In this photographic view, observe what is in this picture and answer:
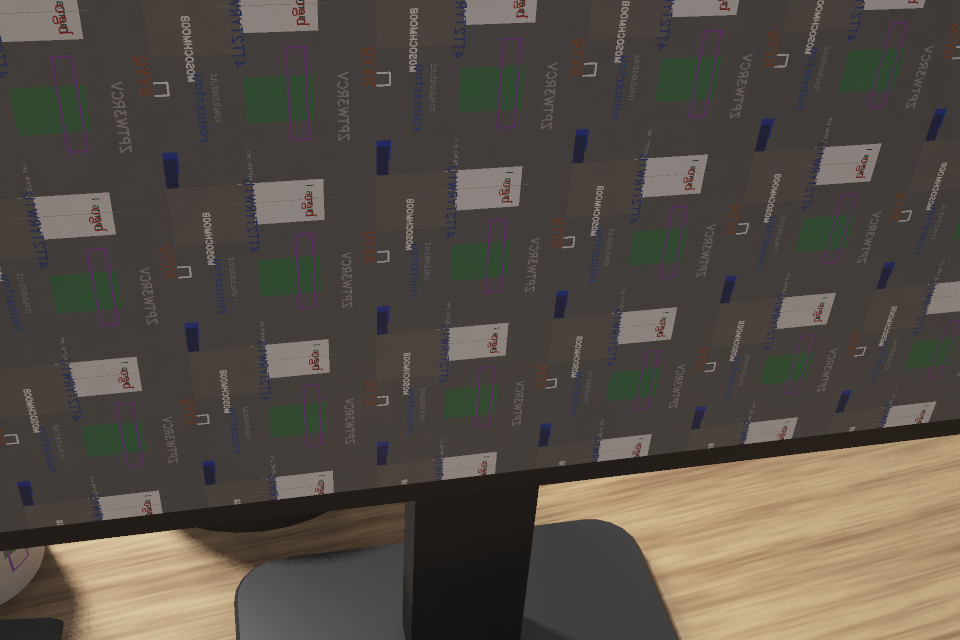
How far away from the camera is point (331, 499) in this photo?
465 millimetres

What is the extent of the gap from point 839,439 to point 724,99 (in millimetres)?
194

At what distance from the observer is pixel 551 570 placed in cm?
61.2

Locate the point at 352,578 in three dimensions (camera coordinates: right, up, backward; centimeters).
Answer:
(-6.7, -13.6, -60.1)

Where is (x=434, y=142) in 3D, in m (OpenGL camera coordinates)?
(-0.015, 0.058, -0.373)

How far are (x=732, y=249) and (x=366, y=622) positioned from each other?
0.917 ft

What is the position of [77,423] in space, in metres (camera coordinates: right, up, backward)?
(-0.145, -0.037, -0.412)

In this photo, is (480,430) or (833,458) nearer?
(480,430)

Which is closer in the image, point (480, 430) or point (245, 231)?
point (245, 231)

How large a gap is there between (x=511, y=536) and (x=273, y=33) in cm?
26.7

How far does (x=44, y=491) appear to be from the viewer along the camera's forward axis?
1.406ft

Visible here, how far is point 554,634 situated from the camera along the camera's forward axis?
0.580 meters

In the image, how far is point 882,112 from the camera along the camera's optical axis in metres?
0.405

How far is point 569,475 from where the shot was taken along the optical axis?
0.487 meters

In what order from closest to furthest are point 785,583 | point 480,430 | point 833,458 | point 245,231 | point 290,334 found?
point 245,231, point 290,334, point 480,430, point 785,583, point 833,458

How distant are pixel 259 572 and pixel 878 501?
363 millimetres

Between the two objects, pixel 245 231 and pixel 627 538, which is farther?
pixel 627 538

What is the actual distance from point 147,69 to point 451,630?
321 mm

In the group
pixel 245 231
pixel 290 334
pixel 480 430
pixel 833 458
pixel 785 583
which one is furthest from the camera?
pixel 833 458

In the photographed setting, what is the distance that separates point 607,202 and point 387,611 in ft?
0.917

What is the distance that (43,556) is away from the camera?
1.988 feet

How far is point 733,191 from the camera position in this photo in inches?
16.21

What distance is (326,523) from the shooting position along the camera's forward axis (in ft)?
2.110
